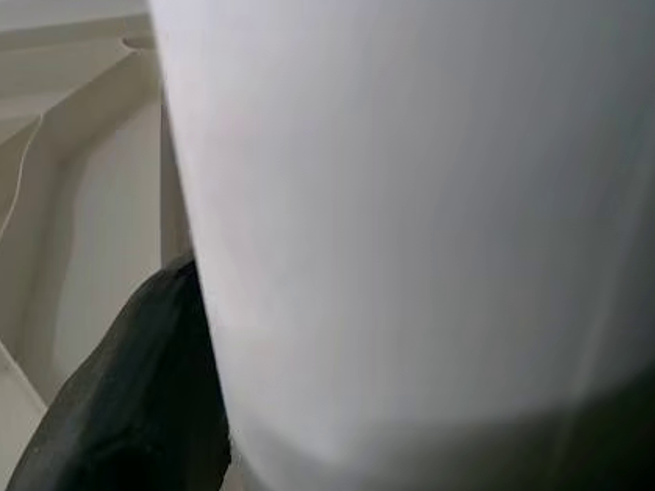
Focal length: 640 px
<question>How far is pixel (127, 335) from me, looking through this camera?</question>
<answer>Estimated at 0.066 m.</answer>
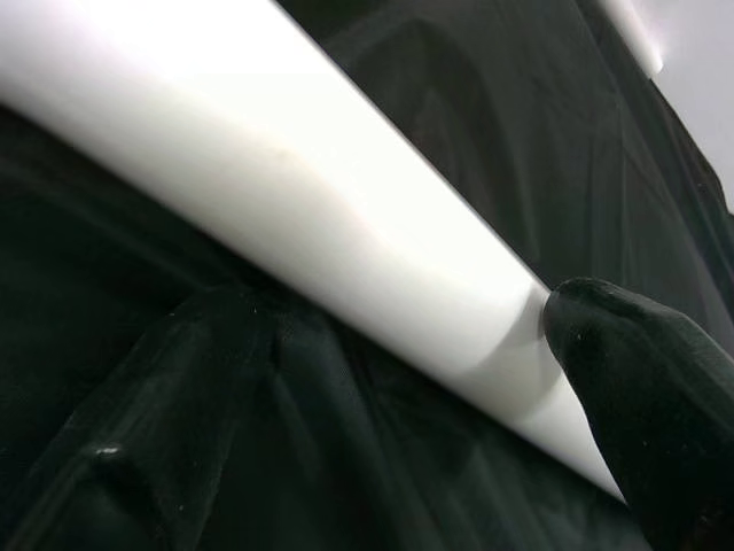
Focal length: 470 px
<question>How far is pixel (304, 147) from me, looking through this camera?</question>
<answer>Estimated at 0.075 m.</answer>
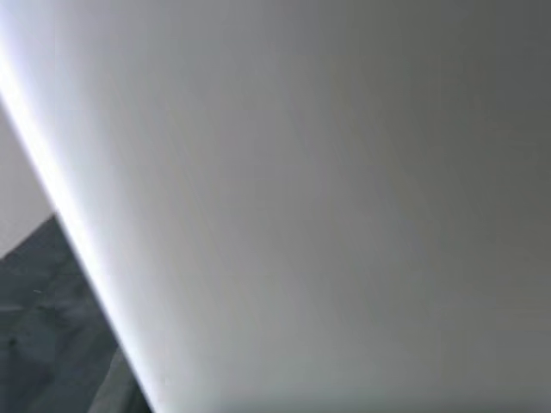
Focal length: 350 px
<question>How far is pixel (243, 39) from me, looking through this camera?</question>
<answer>Estimated at 0.060 m.</answer>
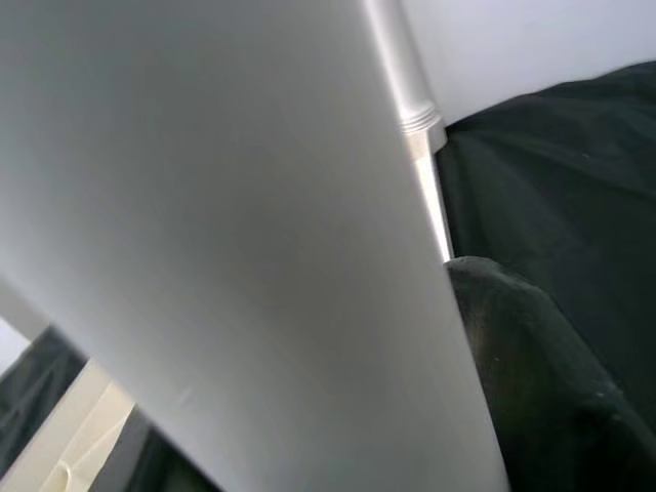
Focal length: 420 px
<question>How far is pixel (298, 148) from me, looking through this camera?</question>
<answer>Estimated at 0.059 m.</answer>
